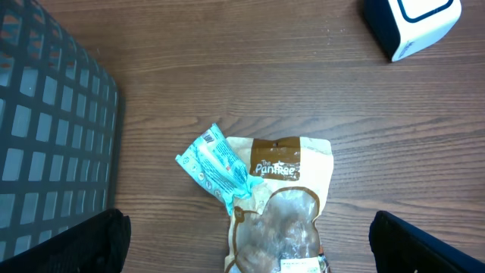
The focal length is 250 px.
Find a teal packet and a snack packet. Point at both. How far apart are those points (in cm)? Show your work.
Teal packet: pixel (209, 161), depth ≈ 33.4 cm
Snack packet: pixel (275, 246), depth ≈ 30.9 cm
Gap in the image plane ≈ 13.5 cm
Depth gap = 33.4 − 30.9 = 2.5 cm
Distance = √(gap in the image plane² + depth gap²) = √(13.5² + 2.5²) = 13.7 cm
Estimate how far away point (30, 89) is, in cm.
21.0
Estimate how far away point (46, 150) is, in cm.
22.6
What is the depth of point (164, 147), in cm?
38.5
